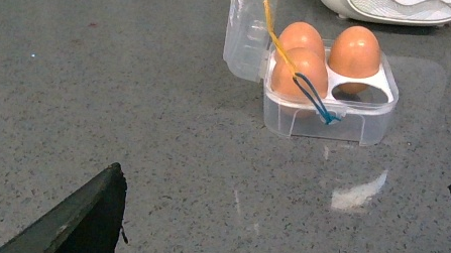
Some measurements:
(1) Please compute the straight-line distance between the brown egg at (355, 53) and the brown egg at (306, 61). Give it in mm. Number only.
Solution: 55
